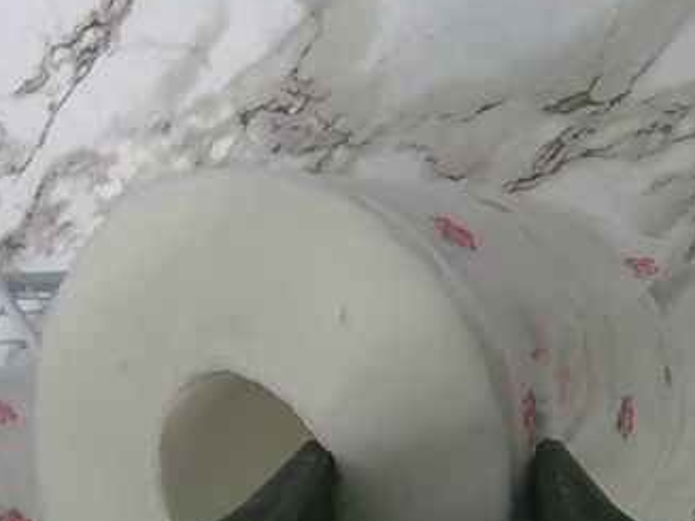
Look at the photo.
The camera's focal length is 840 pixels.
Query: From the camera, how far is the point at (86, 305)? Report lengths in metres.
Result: ~0.161 metres
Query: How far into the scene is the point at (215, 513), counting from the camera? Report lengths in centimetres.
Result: ~16.1 centimetres
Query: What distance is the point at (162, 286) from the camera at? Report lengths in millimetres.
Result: ~150 millimetres
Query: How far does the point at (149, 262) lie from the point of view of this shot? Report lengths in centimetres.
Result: ~15.1 centimetres
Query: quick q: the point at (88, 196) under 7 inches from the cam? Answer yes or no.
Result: No
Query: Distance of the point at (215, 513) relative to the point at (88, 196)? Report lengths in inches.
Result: ~8.2 inches
